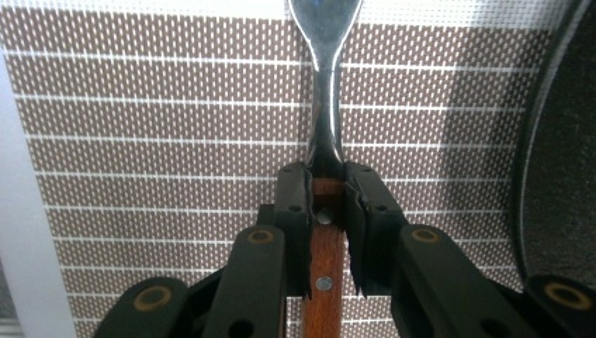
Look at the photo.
Pixel column 180, row 93 has a depth from the camera of 10 centimetres.
The distance from pixel column 349, row 283 to pixel column 183, row 121 is 8 centimetres.
The estimated depth of pixel column 162, row 89 from the camera is 10 centimetres.
The distance between the lens and pixel column 349, row 283 is 12 centimetres.
